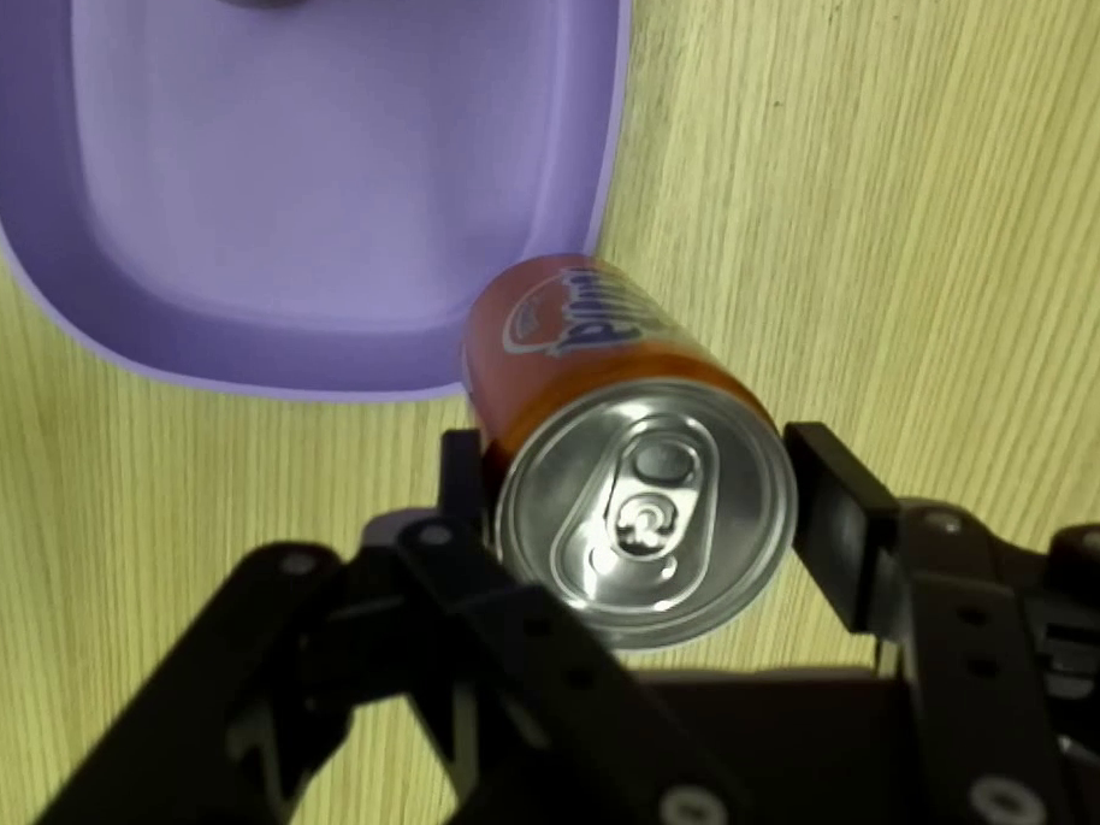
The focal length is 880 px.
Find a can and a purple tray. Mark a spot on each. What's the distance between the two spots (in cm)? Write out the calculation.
Can: at (639, 467), depth ≈ 15.4 cm
Purple tray: at (276, 176), depth ≈ 28.4 cm
Offset across the image ≈ 12.4 cm
Depth offset = 28.4 - 15.4 = 13.0 cm
Distance = √(offset across the image² + depth offset²) = √(12.4² + 13.0²) = 18.0 cm
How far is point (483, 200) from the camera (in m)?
0.287
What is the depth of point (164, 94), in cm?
27.5
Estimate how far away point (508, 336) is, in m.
0.190
